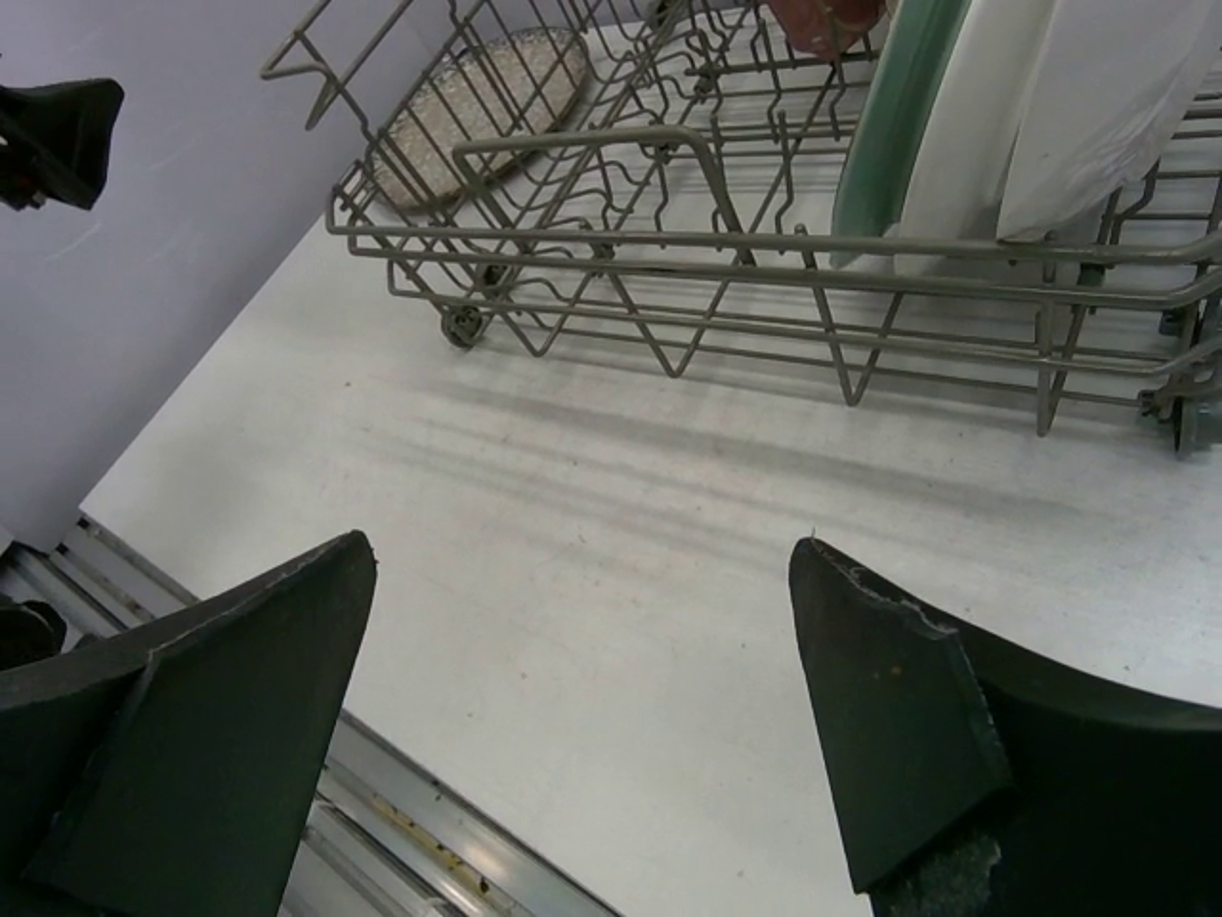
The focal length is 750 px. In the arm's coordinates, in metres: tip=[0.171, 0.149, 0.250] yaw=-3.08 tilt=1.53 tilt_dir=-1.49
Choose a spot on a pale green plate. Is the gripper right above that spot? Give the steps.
Pale green plate: at (923, 37)
Going straight down, the gripper lands at: (824, 807)
Offset right in the image ≈ 0.112 m
Offset up in the image ≈ 0.217 m
Image right, in the arm's axes = (cos(yaw), sin(yaw)) = (cos(-3.08), sin(-3.08)) = (-0.998, -0.062)
Image up, in the arm's axes = (-sin(yaw), cos(yaw)) = (0.062, -0.998)
Move = offset right × image right + offset up × image up = 0.112 × (-0.998, -0.062) + 0.217 × (0.062, -0.998) = (-0.098, -0.224) m
Goal = tip + move = (0.171, 0.149) + (-0.098, -0.224) = (0.073, -0.075) m
Length of the move = √((-0.098)² + (-0.224)²) = 0.244 m
Lined up (within 0.02 m)? 0.244 ≥ 0.02, so no
